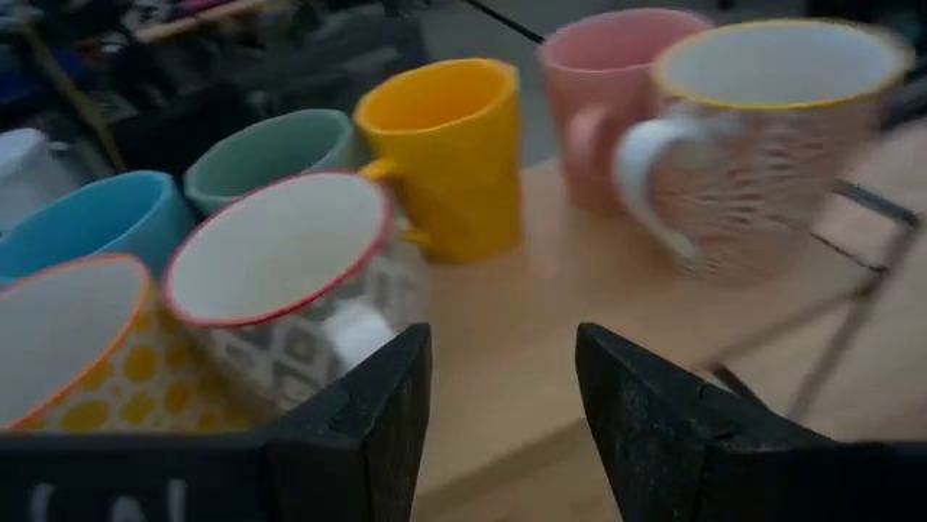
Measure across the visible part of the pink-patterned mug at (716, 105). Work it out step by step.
Real size ≈ 8.6 cm
Endpoints: (653, 66), (834, 179)
Size in the image = √((834 - 653)² + (179 - 66)²) = 213 px
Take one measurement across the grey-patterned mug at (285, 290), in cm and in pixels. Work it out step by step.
Real size ≈ 8.0 cm
Endpoints: (203, 347), (397, 214)
Size in the image = √((397 - 203)² + (347 - 214)²) = 235 px
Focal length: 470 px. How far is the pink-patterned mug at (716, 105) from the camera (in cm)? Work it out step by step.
Distance = focal length · real size / size in the image = 470 · 8.6 / 213 = 19.0 cm
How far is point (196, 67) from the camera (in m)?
2.364
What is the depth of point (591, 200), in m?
0.292
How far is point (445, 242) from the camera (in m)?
0.277
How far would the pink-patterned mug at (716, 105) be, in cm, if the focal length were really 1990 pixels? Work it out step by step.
Distance = focal length · real size / size in the image = 1990 · 8.6 / 213 = 80.3 cm
